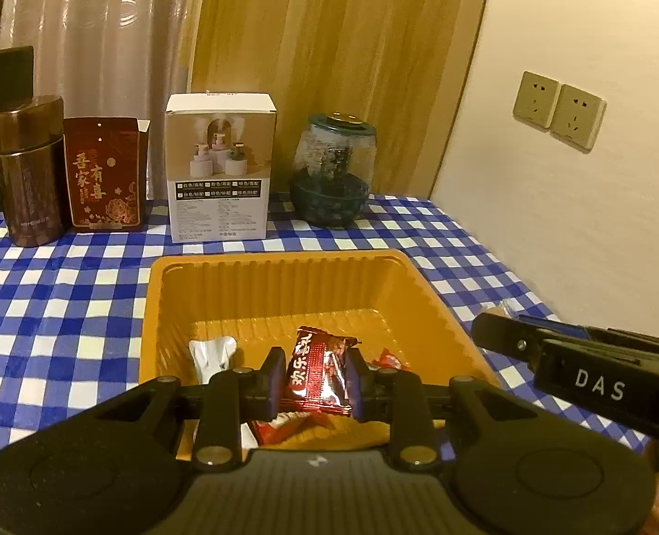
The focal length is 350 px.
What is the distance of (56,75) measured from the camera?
84.8 centimetres

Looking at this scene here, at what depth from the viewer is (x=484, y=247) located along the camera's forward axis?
23.65 inches

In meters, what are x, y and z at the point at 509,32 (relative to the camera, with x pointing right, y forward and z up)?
(0.337, 0.471, 0.433)

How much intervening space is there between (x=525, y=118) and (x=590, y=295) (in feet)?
1.013

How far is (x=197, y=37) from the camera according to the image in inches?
15.56

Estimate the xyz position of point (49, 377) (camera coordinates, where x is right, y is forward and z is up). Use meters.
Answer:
(-0.252, 0.228, -0.099)

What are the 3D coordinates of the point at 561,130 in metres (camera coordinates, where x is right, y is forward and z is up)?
(0.366, 0.427, 0.214)

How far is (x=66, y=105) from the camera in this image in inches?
37.03

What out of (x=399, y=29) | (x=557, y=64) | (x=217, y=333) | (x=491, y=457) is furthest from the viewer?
(x=399, y=29)

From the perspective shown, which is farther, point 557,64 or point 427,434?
point 557,64

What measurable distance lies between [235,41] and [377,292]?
16.11 inches

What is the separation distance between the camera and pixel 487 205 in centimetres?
60.3

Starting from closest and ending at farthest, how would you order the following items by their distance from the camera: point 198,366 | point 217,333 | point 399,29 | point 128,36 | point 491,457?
point 491,457 → point 198,366 → point 217,333 → point 399,29 → point 128,36

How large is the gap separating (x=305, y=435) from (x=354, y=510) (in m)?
0.227

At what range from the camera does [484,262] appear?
1.840 ft

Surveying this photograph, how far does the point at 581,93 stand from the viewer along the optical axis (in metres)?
0.376

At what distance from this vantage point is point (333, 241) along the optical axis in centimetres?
51.4

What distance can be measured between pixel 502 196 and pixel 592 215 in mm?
187

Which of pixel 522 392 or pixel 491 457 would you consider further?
pixel 522 392

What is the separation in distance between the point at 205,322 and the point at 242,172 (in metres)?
0.191

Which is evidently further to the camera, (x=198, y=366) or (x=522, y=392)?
(x=522, y=392)

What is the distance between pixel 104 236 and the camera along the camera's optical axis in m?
0.414

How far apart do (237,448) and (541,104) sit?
61.8 cm
